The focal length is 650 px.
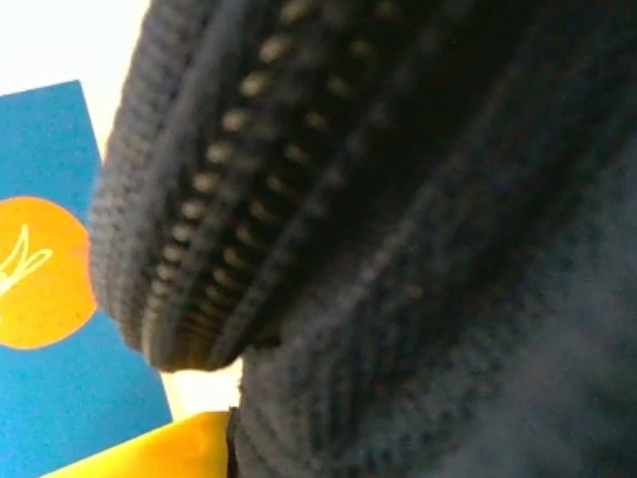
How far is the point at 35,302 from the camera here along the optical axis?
0.670 meters

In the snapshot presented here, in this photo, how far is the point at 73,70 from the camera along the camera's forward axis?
666 mm

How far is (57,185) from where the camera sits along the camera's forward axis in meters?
0.670

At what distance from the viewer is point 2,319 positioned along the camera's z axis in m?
0.657

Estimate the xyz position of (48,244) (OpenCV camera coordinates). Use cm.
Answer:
(-28.8, 0.6, 67.1)

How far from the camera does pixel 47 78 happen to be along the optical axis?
2.150 ft

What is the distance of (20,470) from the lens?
2.223ft

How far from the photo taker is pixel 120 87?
690 mm

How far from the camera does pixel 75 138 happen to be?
0.674 metres

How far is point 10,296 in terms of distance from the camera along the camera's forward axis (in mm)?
658

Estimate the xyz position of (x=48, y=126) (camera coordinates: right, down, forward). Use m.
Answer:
(-0.286, -0.119, 0.661)
